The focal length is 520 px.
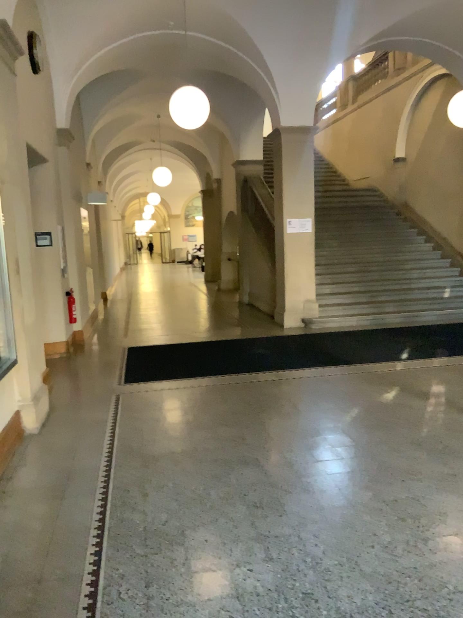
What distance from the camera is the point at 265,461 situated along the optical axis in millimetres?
3613

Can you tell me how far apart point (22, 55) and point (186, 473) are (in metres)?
3.69

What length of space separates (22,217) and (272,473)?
284 cm

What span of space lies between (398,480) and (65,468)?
88.0 inches

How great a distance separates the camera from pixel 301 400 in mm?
4938

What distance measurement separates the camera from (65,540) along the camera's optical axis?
2.73m

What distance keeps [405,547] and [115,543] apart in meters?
1.48

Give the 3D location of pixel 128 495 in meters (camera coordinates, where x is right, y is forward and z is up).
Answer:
(-0.63, 3.19, -1.19)

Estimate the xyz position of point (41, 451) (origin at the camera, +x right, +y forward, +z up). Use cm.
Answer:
(-143, 389, -113)

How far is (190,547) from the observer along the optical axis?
103 inches

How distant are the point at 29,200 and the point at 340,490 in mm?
3439

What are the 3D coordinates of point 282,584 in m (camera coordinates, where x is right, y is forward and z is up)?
(0.23, 2.34, -1.28)

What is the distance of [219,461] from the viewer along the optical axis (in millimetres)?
3637

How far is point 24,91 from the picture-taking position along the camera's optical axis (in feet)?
14.5

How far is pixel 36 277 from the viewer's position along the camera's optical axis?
475 cm

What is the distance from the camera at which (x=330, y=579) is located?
2.36 metres

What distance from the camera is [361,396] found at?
4.96 meters
